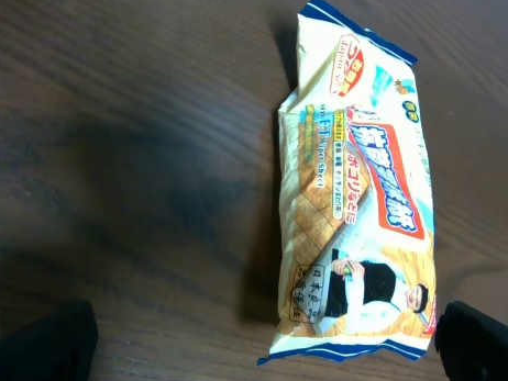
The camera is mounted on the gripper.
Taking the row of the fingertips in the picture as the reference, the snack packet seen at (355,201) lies above it.
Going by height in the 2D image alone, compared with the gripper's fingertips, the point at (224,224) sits higher.
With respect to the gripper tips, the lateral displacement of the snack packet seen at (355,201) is 5 cm right.
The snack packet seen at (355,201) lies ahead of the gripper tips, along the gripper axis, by 9 cm.
